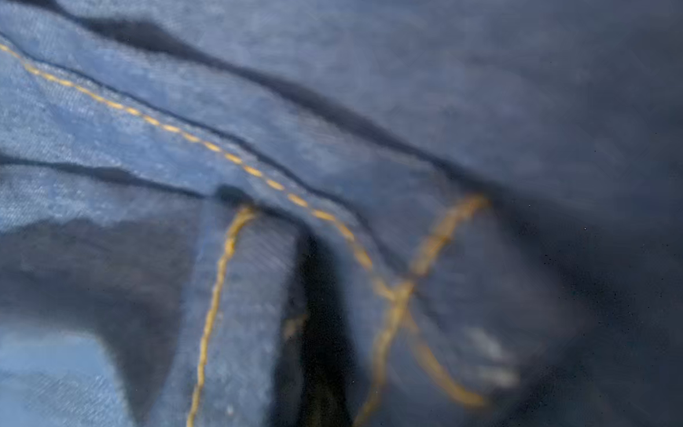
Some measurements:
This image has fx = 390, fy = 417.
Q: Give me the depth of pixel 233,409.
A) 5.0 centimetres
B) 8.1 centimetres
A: B) 8.1 centimetres
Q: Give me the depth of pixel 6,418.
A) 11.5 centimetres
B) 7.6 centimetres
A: A) 11.5 centimetres
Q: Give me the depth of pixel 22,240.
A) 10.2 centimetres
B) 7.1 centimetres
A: A) 10.2 centimetres
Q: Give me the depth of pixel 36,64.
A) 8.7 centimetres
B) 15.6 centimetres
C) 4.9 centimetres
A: A) 8.7 centimetres
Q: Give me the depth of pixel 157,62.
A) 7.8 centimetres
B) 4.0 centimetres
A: A) 7.8 centimetres
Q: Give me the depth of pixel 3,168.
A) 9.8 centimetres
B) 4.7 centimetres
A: A) 9.8 centimetres
